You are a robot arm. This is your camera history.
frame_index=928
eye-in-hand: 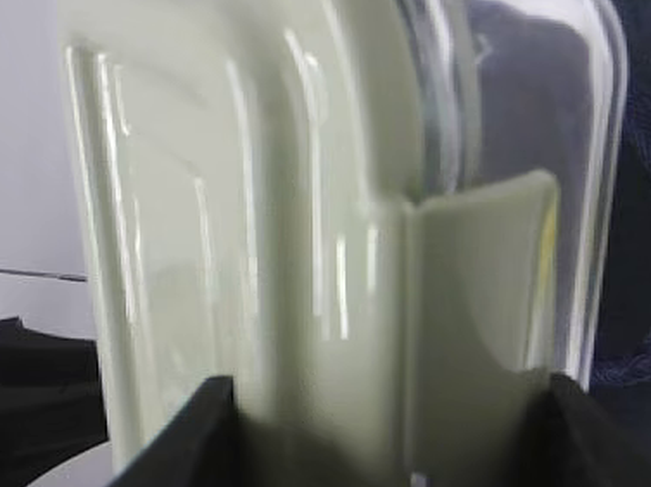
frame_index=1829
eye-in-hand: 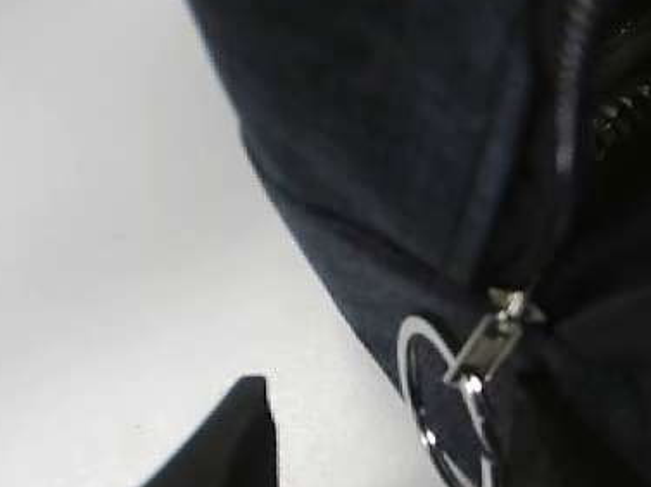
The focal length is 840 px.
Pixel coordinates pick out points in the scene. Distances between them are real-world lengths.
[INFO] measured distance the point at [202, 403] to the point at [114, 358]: 2.4 cm
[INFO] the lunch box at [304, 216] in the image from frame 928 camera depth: 9.2 cm
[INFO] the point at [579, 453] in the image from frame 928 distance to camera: 9.1 cm
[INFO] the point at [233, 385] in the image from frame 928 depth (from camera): 11.1 cm
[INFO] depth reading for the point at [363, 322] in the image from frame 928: 8.9 cm
